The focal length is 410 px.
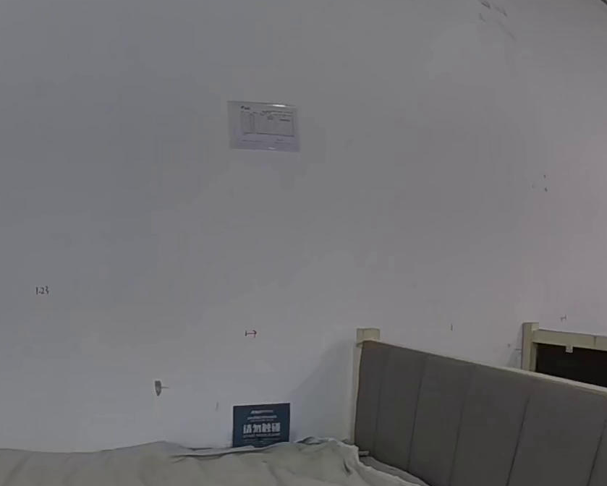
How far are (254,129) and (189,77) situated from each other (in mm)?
261

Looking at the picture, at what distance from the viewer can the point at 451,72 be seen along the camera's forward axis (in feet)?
5.21

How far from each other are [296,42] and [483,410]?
48.41 inches

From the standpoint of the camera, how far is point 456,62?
161.0 cm

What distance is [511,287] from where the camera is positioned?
1558mm

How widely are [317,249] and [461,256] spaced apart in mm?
574

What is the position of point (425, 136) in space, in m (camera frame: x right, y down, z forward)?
(0.459, -0.388, 1.482)

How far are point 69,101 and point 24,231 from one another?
1.408 ft

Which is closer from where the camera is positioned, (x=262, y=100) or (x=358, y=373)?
(x=358, y=373)

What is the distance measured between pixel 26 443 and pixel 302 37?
160.0 cm

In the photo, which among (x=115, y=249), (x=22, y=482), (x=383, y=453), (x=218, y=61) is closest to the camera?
(x=22, y=482)

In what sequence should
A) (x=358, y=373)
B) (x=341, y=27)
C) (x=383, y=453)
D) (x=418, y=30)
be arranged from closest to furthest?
(x=383, y=453) → (x=358, y=373) → (x=341, y=27) → (x=418, y=30)

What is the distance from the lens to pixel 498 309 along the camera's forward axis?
152.0 cm

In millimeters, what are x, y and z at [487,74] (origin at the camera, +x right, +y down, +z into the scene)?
(847, -732, 1667)

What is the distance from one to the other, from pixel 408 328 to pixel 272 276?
19.86 inches

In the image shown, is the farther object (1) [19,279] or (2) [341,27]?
(2) [341,27]

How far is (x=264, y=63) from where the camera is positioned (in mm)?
1302

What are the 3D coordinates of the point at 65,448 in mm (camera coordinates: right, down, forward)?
(-652, 588, 926)

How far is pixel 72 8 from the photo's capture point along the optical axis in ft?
3.64

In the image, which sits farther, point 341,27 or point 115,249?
point 341,27

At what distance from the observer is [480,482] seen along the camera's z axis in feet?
2.05

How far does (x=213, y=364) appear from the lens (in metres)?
1.12

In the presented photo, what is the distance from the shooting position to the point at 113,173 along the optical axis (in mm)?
1089
